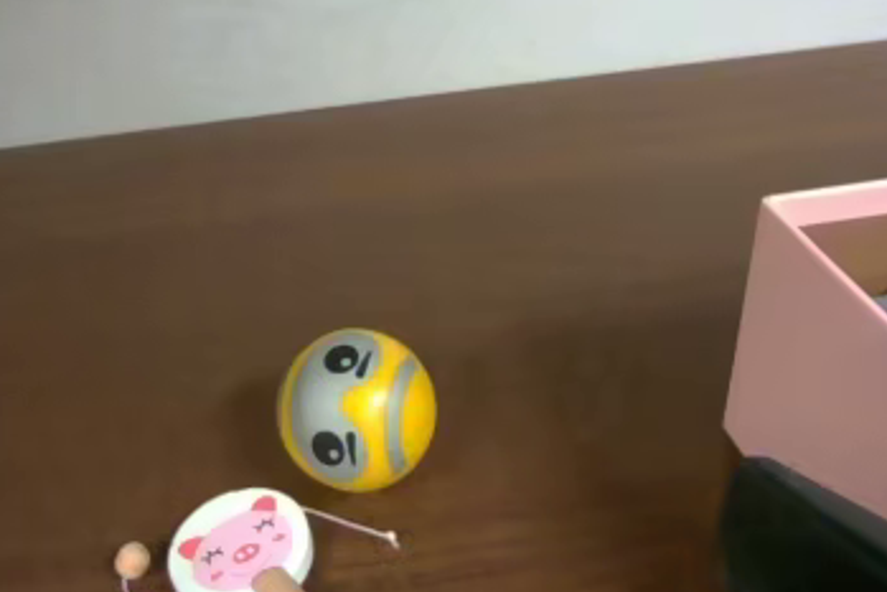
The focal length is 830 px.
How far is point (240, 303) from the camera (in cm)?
42.8
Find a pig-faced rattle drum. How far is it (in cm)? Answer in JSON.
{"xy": [240, 552], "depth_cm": 28.1}
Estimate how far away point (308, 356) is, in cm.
29.8
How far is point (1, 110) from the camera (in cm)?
63.9
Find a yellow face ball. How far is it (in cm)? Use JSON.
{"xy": [359, 390], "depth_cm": 28.2}
